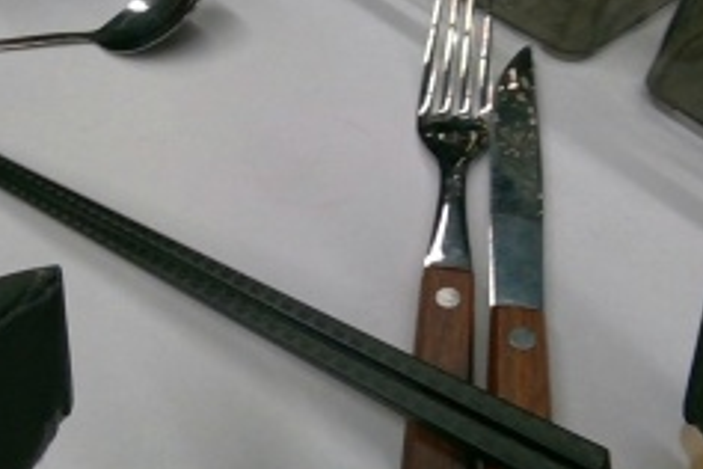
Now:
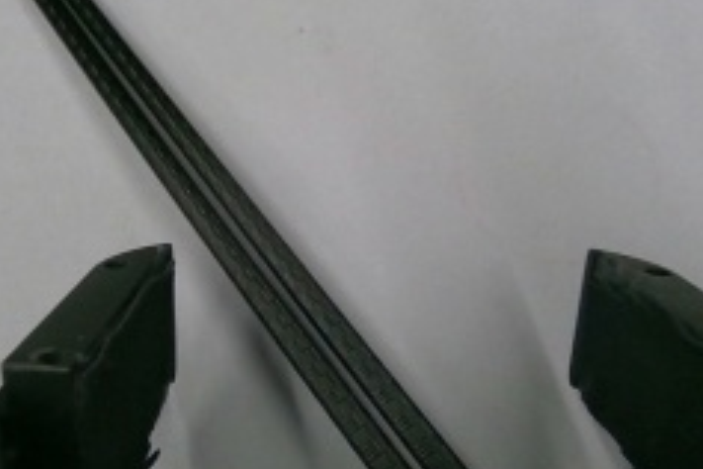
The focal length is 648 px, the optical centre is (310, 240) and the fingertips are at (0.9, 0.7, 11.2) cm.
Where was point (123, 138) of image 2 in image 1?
[46, 221]
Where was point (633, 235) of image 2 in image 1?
[369, 179]
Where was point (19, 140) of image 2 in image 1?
out of view
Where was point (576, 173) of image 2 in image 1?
[330, 158]
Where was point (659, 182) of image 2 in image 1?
[378, 148]
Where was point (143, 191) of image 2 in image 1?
[67, 249]
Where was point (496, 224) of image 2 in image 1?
[290, 195]
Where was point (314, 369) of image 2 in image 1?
[236, 303]
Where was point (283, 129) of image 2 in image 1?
[147, 188]
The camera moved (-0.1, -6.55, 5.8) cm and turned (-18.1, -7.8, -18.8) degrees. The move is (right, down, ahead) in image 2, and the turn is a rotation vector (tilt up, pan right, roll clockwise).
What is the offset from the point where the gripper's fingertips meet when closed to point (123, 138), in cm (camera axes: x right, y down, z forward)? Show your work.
Match in image 1: (46, 221)
Lens distortion: small
With the camera's turn undone = (46, 221) rotated by (18.1, 7.8, 18.8) degrees = (181, -59)
Shift in y = -59 − 138 = -197 px
Pixels from centre = -59 − 240 = -299 px
Depth = (focal length × move down − pixels from centre × move ahead) / shift = (648 × (-6.55) − (-299) × 5.8) / (-197) = (-4244.4 − (-1734.2)) / (-197) = -2510.2 / (-197) = 12.7 cm
Right of the camera = (x − centre x) × depth / focal length = (123 − 310) × 12.7 / 648 = -3.7 cm
Down from the camera = (y − centre y) × depth / focal length = (138 − 240) × 12.7 / 648 = -2.0 cm
Offset = (right, down, depth) − fingertips = (-3.7, -2.0, 12.7) − (0.9, 0.7, 11.2) = (-4.6, -2.7, 1.5) cm
Between the fingers? no
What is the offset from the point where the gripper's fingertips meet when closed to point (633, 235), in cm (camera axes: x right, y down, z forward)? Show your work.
Match in image 1: (369, 179)
Lens distortion: small
With the camera's turn undone = (369, 179) rotated by (18.1, 7.8, 18.8) degrees = (522, -1)
Shift in y = -1 − 235 = -236 px
Pixels from centre = -1 − 240 = -241 px
Depth = (focal length × move down − pixels from centre × move ahead) / shift = (648 × (-6.55) − (-241) × 5.8) / (-236) = (-4244.4 − (-1397.8)) / (-236) = -2846.6 / (-236) = 12.1 cm
Right of the camera = (x − centre x) × depth / focal length = (633 − 310) × 12.1 / 648 = 6.0 cm
Down from the camera = (y − centre y) × depth / focal length = (235 − 240) × 12.1 / 648 = -0.1 cm
Offset = (right, down, depth) − fingertips = (6.0, -0.1, 12.1) − (0.9, 0.7, 11.2) = (5.1, -0.8, 0.9) cm
Between the fingers? no
